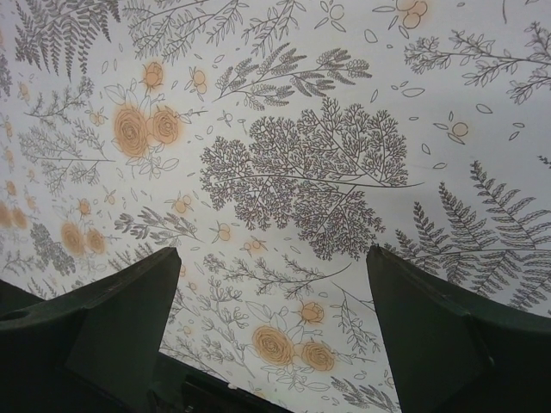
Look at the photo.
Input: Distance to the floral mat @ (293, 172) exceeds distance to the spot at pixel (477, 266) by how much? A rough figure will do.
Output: 4 centimetres
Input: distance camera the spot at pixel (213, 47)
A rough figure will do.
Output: 23 centimetres
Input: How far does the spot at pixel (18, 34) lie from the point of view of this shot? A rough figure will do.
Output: 32 centimetres
